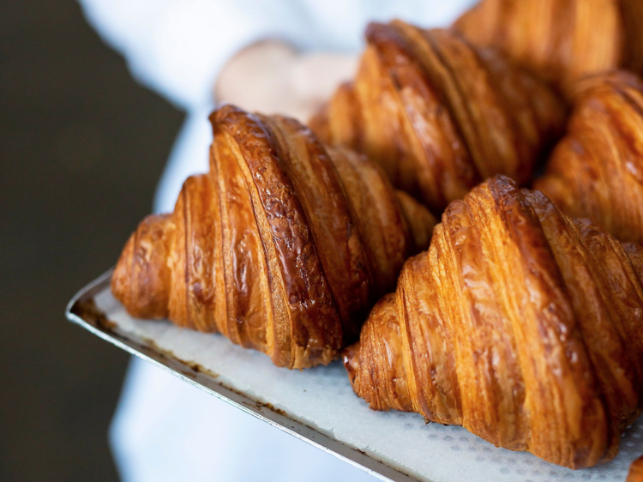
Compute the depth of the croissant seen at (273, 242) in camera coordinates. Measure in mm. 318 millimeters
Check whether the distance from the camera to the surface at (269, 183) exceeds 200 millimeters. Yes
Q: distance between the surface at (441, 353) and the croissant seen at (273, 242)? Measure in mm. 77 millimeters
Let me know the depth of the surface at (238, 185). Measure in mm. 331 millimeters
